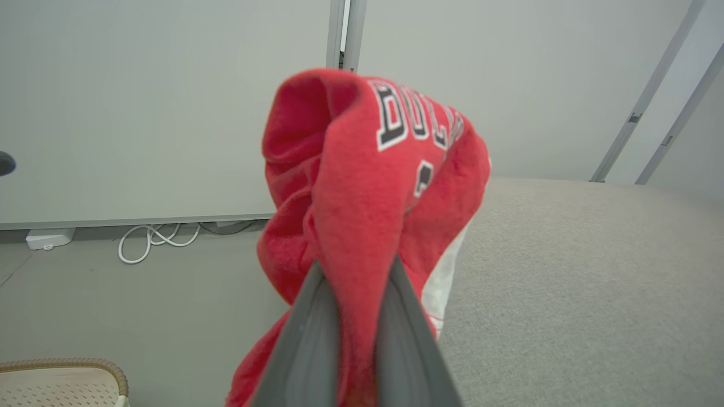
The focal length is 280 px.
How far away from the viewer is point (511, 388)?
204 millimetres

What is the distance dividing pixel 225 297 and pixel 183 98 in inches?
18.47

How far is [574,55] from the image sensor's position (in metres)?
0.78

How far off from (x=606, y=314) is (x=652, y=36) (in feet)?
3.50

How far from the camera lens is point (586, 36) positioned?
2.474ft

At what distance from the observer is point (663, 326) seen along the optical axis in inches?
10.53

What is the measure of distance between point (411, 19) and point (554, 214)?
0.52 m

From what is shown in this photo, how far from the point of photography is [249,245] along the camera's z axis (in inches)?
32.11

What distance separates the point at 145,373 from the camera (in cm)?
49.6

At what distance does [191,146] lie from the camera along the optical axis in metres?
0.67

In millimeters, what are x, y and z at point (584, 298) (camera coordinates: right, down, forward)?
(238, 102, 284)

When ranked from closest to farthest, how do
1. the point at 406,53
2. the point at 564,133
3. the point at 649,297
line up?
1. the point at 649,297
2. the point at 406,53
3. the point at 564,133

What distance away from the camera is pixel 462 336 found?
0.777 feet

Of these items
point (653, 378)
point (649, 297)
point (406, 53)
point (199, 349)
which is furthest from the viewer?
point (406, 53)

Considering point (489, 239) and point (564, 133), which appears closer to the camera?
point (489, 239)

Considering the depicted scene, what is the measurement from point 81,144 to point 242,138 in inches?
13.75

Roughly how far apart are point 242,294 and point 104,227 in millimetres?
501

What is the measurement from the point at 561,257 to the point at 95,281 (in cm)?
94.5

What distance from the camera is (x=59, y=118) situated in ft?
1.84

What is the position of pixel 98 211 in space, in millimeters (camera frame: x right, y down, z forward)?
(-674, 24, 691)

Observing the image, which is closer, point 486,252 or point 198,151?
point 486,252

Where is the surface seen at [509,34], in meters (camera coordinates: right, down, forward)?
(0.393, -0.437, 0.703)
